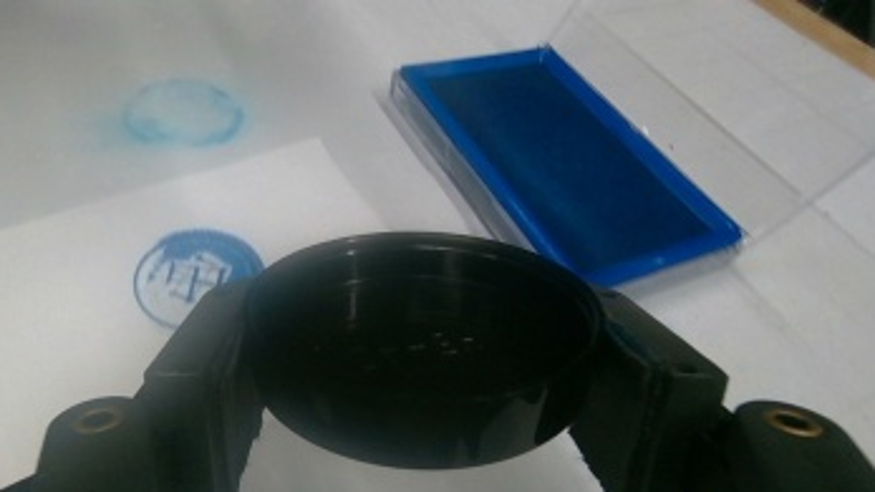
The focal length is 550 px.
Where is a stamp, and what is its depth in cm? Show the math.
Pixel: (200, 258)
Opposite edges: (139, 301), (236, 238)
Span in the image = √((236 - 139)² + (301 - 238)²) = 116 px
True span ≈ 4.0 cm
Distance from the camera = focal length × true span / span in the image = 550 × 4.0 / 116 = 19.0 cm
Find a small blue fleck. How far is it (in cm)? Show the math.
Pixel: (182, 112)
Opposite edges: (124, 112), (243, 112)
Span in the image = 243 - 124 = 119 px
True span ≈ 4.9 cm
Distance from the camera = focal length × true span / span in the image = 550 × 4.9 / 119 = 22.6 cm
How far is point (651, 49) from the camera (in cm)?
31.7
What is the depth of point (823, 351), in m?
0.200
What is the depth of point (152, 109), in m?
0.230
